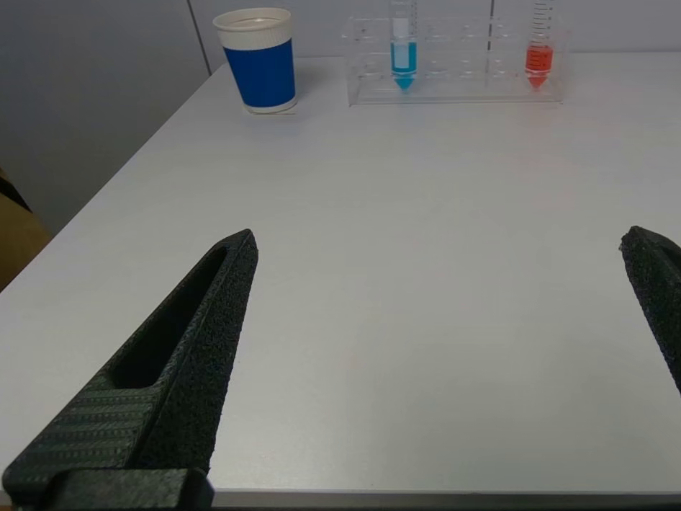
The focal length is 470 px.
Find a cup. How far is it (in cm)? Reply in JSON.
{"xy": [255, 29], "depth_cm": 44.8}
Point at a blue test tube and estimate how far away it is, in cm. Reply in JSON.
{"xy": [408, 60], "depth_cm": 50.5}
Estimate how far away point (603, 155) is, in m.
0.430
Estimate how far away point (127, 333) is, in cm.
28.7
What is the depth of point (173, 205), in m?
0.388
